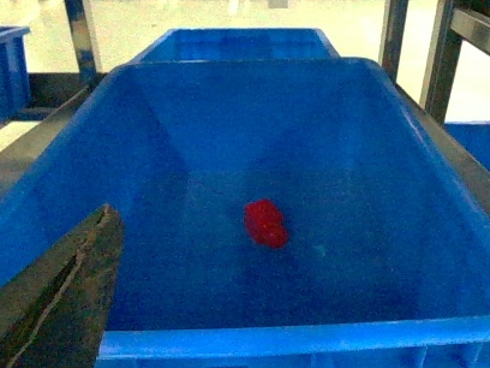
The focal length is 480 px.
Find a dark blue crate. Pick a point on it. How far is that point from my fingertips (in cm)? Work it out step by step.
Where the fingertips would meet: at (317, 229), depth ~ 10.1 cm
Dark blue crate: at (202, 42), depth ~ 103.8 cm
Forward = object depth - fingertip depth = 103.8 - 10.1 = 93.7 cm
Right of the fingertips ~ -16.4 cm
Down from the fingertips ~ -19.0 cm
Total distance = sqrt(forward**2 + right**2 + down**2) = sqrt(93.7**2 + (-16.4)**2 + (-19.0)**2) = 97.0 cm
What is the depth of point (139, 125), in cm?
61.9
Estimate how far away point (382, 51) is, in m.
1.043
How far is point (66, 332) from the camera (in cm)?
7.7
